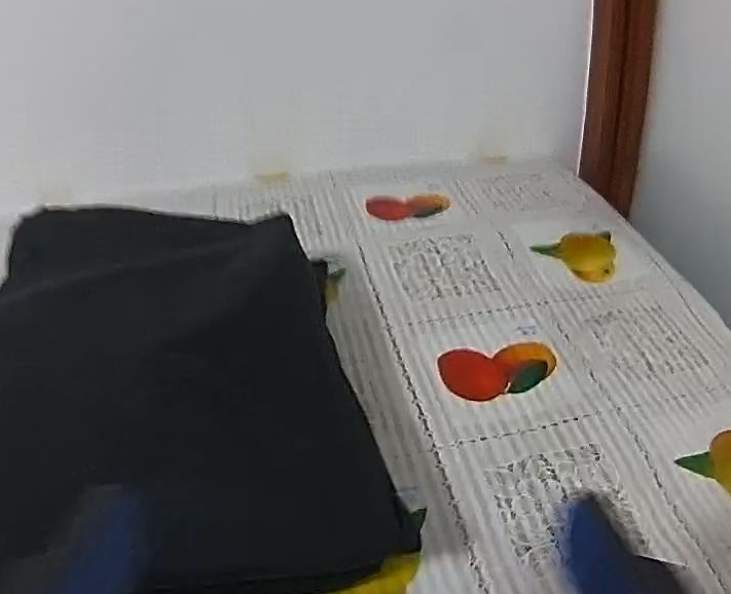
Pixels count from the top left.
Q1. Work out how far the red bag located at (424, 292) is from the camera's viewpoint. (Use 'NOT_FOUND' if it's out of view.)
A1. NOT_FOUND

Q2. At which pixel can you see a fruit-print tablecloth, and how far away, in centimetres? (Use 'NOT_FOUND' if it's out of view.)
A2. (594, 369), 43 cm

Q3. What's the depth to the surface at (126, 361)?
A3. Approx. 35 cm.

